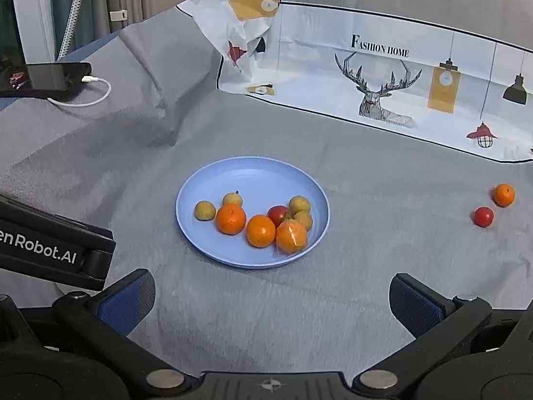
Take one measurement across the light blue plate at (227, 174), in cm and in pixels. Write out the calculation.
Real span ≈ 19.6 cm
Edge pixels: (175, 213), (330, 213)
Apparent span = 330 - 175 = 155 px
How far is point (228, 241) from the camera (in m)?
0.44
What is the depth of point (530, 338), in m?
0.07
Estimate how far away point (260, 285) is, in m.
0.40
